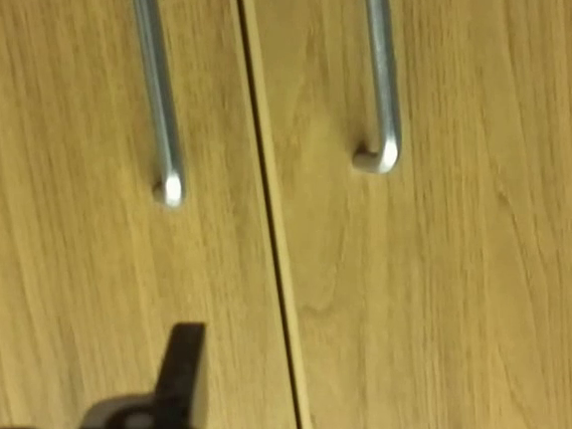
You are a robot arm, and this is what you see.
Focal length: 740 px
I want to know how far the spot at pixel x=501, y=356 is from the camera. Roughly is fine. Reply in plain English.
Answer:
33 centimetres.
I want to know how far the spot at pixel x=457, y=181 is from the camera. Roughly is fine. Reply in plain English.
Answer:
31 centimetres.
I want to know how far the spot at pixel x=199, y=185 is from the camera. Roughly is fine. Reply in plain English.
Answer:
27 centimetres.
